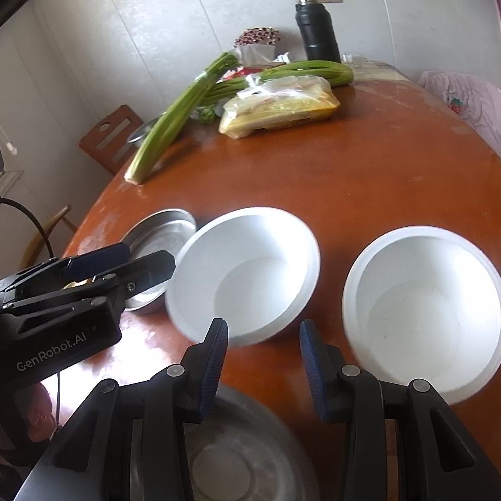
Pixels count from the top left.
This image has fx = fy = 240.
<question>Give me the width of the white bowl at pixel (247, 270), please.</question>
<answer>4.2 in</answer>
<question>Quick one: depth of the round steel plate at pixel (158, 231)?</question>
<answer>11.4 in</answer>
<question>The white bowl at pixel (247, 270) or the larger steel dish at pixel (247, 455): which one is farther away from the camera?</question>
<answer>The white bowl</answer>
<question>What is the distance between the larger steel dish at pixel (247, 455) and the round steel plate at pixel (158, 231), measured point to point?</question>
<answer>10.7 in</answer>
